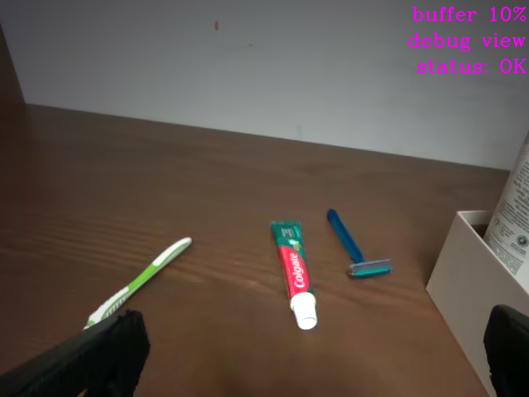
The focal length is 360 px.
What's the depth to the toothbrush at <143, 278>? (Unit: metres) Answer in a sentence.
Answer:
The distance between the lens and the toothbrush at <143, 278> is 0.316 m.
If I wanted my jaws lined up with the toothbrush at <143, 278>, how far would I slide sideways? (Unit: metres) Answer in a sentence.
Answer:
The left-right offset of the toothbrush at <143, 278> with respect to the end effector is 0.146 m to the left.
